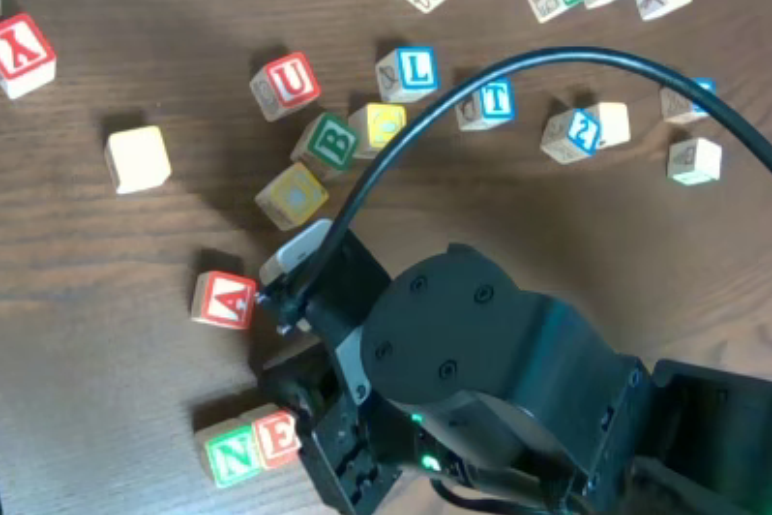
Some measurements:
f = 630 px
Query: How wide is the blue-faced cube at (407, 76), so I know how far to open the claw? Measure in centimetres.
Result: 4.2
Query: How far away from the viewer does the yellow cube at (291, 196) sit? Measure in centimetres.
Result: 39.7
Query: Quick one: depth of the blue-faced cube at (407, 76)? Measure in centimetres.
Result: 43.6
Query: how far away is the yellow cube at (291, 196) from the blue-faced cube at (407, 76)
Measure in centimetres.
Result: 12.5
